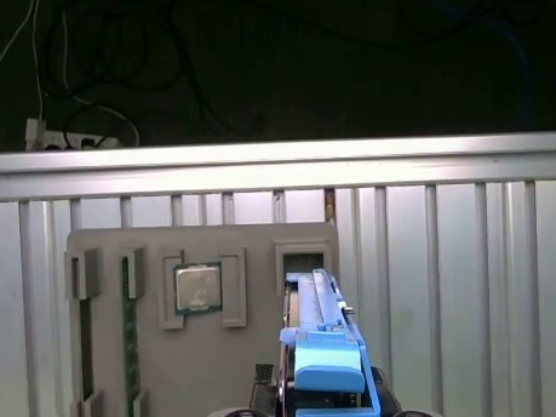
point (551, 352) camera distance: 375 mm.
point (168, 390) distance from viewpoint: 372 mm.
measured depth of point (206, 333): 369 mm.
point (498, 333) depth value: 375 mm.
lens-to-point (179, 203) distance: 379 mm.
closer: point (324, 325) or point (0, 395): Point (324, 325).
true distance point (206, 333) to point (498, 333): 230 mm.
